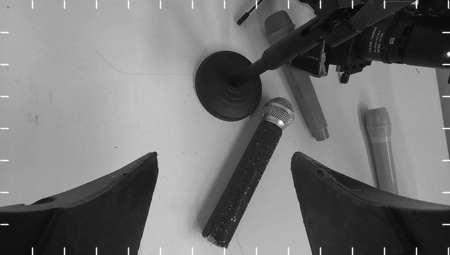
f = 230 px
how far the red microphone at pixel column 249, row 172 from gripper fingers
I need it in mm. 179 mm
